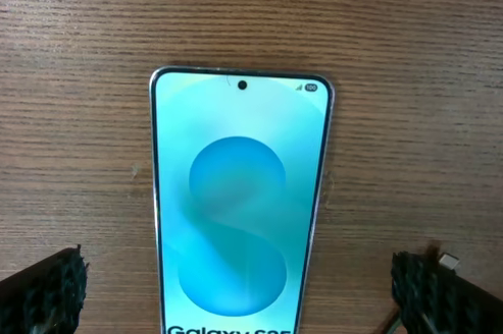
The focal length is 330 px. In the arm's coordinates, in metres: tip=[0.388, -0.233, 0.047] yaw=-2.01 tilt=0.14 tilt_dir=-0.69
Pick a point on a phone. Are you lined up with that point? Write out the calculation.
Phone: pixel (244, 191)
Where the gripper would land: (239, 193)
Gap right in the picture ≈ 0.002 m
Gap up in the picture ≈ 0.001 m
Picture right, in the arm's axes = (cos(yaw), sin(yaw)) = (cos(-2.01), sin(-2.01)) = (-0.425, -0.905)
Picture up, in the arm's axes = (-sin(yaw), cos(yaw)) = (0.905, -0.425)
Move = gap right × picture right + gap up × picture up = 0.002 × (-0.425, -0.905) + 0.001 × (0.905, -0.425) = (0.000, -0.002) m
Target = tip + move = (0.388, -0.233) + (0.000, -0.002) = (0.388, -0.235) m
Length of the move = √(0.000² + (-0.002)²) = 0.002 m
Lined up (within 0.02 m)? 0.002 < 0.02, so yes
